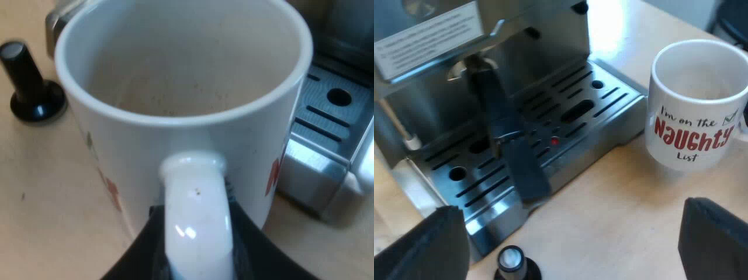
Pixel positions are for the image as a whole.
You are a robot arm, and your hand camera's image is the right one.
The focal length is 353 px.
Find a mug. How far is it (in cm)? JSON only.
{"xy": [695, 111], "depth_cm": 29.2}
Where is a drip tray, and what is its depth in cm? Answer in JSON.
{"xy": [608, 102], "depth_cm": 45.7}
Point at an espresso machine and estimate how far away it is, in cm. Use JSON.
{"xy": [520, 52], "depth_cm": 42.4}
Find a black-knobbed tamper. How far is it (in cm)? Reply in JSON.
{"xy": [512, 262], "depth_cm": 31.1}
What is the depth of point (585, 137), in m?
0.421
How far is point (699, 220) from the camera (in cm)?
10.5
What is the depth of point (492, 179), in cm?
37.9
